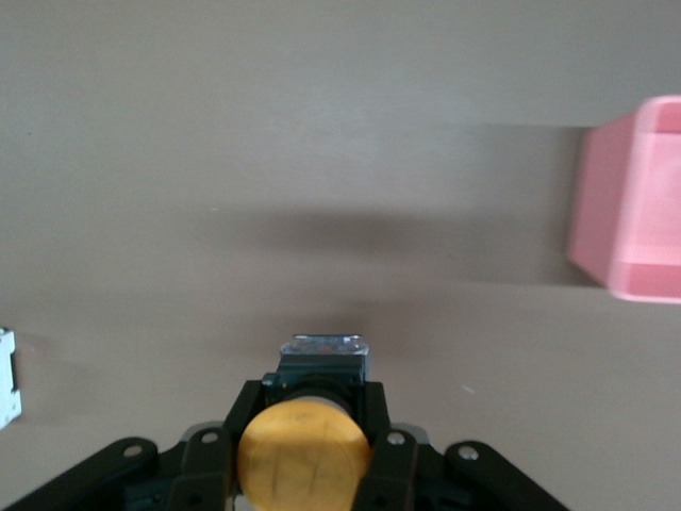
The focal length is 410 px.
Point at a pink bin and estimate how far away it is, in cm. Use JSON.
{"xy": [625, 236], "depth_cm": 22.9}
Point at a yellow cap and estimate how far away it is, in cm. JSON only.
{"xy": [303, 455], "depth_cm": 11.4}
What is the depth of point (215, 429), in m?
0.123
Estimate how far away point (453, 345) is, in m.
0.311
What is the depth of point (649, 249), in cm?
29.0
